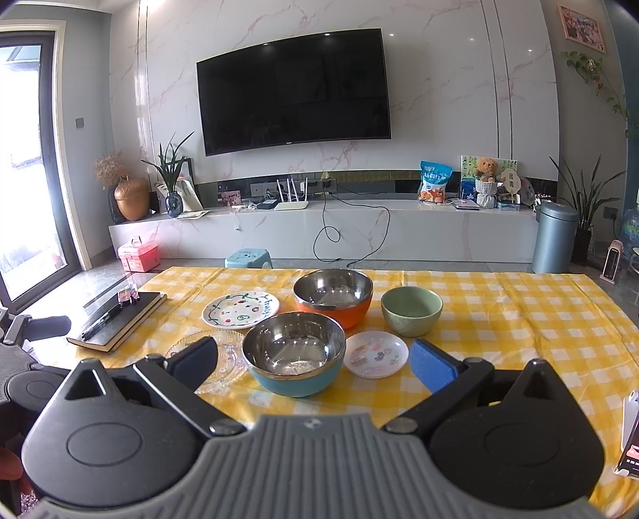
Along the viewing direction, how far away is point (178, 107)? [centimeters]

approximately 175.3 cm

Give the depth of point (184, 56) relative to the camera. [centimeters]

approximately 157.9 cm

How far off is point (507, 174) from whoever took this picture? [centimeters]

approximately 144.7 cm

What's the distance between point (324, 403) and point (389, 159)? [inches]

approximately 63.2 in

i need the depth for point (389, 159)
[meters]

approximately 1.655 m

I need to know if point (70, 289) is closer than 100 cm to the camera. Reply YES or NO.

NO

